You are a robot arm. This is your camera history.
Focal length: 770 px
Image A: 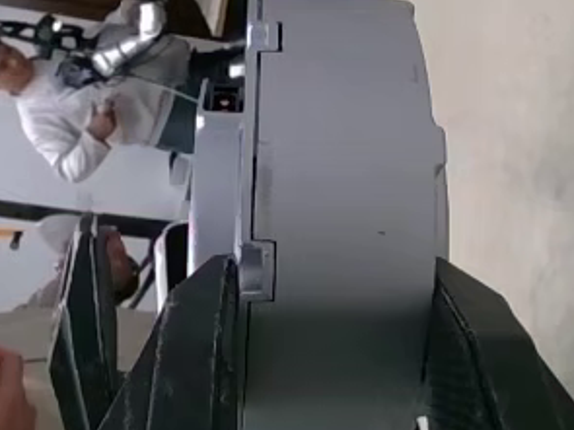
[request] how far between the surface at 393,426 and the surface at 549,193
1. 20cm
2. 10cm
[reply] 1.
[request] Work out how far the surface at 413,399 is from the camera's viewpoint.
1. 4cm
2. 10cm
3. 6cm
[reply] 2.
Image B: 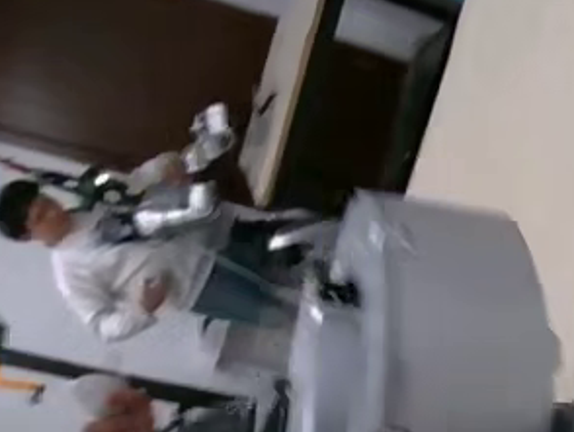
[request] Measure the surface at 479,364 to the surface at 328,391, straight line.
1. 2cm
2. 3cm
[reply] 1.
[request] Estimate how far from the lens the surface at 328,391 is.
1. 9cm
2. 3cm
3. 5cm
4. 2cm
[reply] 1.
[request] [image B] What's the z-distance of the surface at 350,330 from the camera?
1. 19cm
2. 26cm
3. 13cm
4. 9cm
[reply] 4.
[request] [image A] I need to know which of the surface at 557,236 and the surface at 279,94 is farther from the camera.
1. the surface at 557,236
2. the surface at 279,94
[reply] 1.
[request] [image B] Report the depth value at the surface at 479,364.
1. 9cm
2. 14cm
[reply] 1.
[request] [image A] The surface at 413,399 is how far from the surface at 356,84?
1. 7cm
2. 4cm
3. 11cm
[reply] 2.
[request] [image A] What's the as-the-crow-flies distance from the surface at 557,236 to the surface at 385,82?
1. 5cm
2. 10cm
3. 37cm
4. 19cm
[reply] 4.
